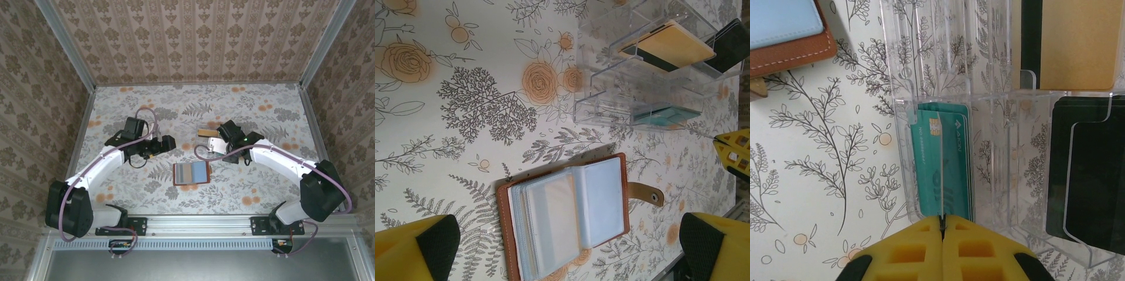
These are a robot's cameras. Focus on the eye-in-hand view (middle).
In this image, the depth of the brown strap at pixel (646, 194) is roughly 27.0 cm.
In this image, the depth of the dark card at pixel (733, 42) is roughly 24.3 cm.
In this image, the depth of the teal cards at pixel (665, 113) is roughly 28.7 cm.
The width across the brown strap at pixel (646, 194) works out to 2.0 cm.
